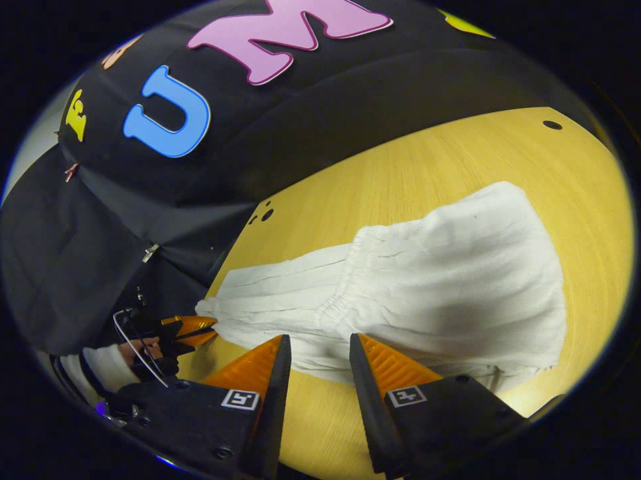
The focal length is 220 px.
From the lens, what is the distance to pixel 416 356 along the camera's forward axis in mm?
138

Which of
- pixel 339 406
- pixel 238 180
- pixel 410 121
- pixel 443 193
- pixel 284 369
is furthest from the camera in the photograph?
pixel 238 180

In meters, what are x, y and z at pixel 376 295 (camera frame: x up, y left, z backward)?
(-0.062, -0.056, -0.201)

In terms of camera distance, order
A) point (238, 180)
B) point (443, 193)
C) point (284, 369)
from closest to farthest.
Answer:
point (284, 369) < point (443, 193) < point (238, 180)

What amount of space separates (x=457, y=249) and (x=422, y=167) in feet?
0.73

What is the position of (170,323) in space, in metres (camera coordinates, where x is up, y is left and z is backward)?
(-0.160, 0.256, -0.273)

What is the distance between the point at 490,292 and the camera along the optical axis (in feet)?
0.43

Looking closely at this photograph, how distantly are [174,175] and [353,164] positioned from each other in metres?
0.59

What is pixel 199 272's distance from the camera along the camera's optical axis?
3.041ft

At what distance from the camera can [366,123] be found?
0.44m

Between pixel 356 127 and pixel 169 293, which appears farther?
pixel 169 293

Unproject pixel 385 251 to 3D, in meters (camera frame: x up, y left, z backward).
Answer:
(-0.014, -0.074, -0.233)

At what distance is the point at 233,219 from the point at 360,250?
65.1 centimetres

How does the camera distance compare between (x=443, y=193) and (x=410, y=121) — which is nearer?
(x=443, y=193)

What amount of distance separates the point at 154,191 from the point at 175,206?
0.12 m

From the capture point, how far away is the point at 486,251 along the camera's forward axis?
6.18 inches

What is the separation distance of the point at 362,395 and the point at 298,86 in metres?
0.57

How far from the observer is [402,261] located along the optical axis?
0.688 feet

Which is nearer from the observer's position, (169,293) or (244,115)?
(244,115)

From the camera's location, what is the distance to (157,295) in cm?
77.3

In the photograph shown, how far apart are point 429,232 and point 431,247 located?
0.074 ft

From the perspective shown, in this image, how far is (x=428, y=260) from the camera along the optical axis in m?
0.19

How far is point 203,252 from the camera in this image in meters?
0.92
